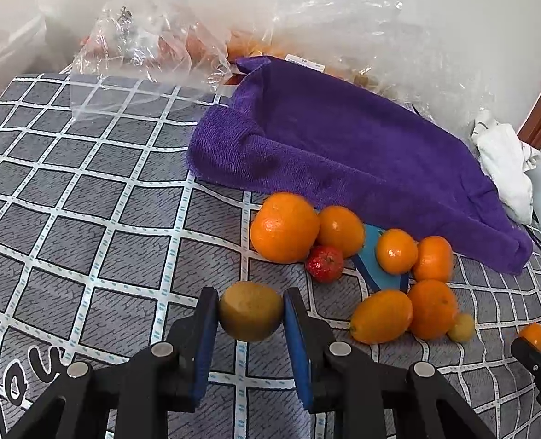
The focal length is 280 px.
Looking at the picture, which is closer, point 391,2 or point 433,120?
point 391,2

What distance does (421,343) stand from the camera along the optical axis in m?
0.159

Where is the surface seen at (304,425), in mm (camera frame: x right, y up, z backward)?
(18, -98, -109)

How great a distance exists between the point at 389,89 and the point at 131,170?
0.377 meters

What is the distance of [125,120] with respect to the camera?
21.6 centimetres

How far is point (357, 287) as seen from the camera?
0.178 meters

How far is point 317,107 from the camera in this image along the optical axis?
0.320 m

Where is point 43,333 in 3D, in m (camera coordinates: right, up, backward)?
(-0.112, -0.058, -0.099)

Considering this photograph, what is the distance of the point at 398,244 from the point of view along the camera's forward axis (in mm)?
183

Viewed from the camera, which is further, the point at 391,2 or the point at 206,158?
the point at 391,2

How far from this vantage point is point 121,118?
0.711 ft

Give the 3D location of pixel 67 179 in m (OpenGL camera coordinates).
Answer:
(-0.143, 0.029, -0.161)

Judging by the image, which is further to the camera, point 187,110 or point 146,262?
point 187,110

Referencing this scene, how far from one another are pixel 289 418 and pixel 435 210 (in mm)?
192

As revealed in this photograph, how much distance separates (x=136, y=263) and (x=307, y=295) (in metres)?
0.099

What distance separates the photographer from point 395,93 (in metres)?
0.370

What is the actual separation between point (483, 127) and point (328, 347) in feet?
2.137

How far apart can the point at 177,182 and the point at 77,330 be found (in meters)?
0.114

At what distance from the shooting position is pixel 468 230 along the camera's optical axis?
8.65 inches

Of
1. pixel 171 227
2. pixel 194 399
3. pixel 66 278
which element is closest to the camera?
pixel 194 399

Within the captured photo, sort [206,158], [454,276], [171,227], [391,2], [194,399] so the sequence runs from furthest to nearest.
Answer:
1. [391,2]
2. [454,276]
3. [206,158]
4. [171,227]
5. [194,399]

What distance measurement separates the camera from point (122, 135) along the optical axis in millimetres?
205

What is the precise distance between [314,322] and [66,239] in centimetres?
14.4
